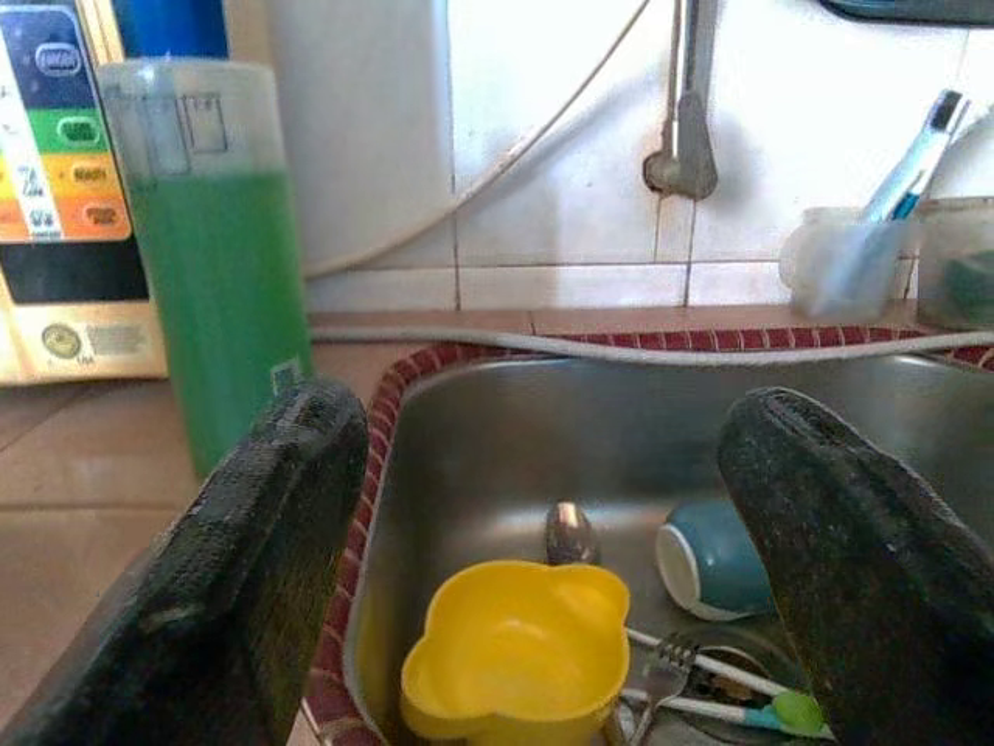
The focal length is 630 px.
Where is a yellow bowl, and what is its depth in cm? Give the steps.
Location: (519, 651)
Endpoints: (409, 652), (629, 652)
Span in the image = 629 - 409 = 220 px
True span ~ 11.0 cm
Distance = focal length * true span / span in the image = 630 * 11.0 / 220 = 31.5 cm
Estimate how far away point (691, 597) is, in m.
0.383
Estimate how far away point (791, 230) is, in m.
0.501
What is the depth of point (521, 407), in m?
0.443
